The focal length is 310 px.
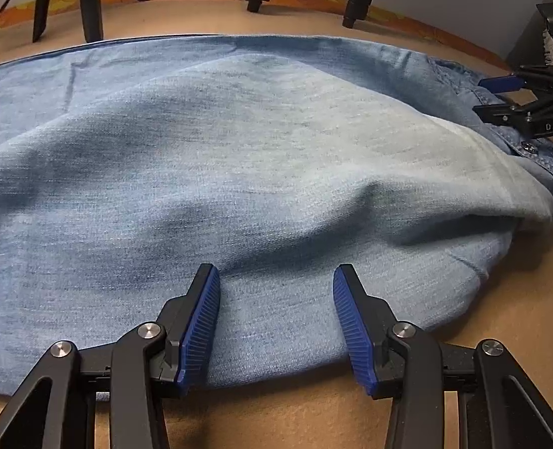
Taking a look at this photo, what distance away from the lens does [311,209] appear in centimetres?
13.5

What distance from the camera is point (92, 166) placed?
11.9cm

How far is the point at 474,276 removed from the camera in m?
0.137

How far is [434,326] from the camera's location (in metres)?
0.127

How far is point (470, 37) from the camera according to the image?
0.398m

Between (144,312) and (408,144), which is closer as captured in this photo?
(144,312)

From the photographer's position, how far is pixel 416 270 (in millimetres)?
137

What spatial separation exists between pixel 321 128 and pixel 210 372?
5.13 inches

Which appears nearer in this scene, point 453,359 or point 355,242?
point 453,359

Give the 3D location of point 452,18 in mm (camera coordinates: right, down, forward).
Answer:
(295, -332, 366)

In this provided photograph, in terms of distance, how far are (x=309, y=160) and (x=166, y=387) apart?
0.120m

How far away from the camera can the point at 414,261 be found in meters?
0.140

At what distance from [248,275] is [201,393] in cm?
5.2

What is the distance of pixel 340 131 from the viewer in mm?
162

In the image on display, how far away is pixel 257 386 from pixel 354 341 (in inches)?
1.83

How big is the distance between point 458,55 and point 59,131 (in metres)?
0.467

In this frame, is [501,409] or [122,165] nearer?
[501,409]

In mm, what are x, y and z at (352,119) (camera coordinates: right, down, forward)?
(44, -59, 166)

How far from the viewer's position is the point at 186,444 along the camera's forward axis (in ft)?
0.300

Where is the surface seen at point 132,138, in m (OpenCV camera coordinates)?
(-0.067, -0.038, 0.128)

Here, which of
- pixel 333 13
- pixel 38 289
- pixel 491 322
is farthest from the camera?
pixel 333 13

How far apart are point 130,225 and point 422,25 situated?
18.74 inches

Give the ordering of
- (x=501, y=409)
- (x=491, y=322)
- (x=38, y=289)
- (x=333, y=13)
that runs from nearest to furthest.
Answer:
1. (x=501, y=409)
2. (x=38, y=289)
3. (x=491, y=322)
4. (x=333, y=13)
